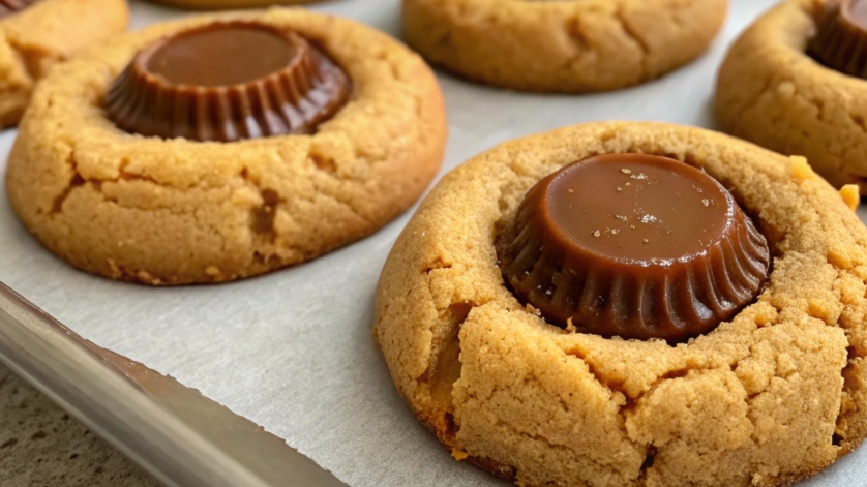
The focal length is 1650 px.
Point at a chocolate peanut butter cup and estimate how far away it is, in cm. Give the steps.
Position in the image: (633, 249)
Opposite edges: (500, 239), (769, 260)
Apparent size = sqrt((769 - 500)^2 + (260 - 239)^2) = 270 px
Real size ≈ 3.0 cm
Depth = focal length * real size / apparent size = 1650 * 3.0 / 270 = 18.3 cm
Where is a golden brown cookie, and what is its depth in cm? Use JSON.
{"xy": [647, 385], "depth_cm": 17.6}
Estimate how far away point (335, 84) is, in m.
0.23
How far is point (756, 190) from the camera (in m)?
0.20
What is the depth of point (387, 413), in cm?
19.1
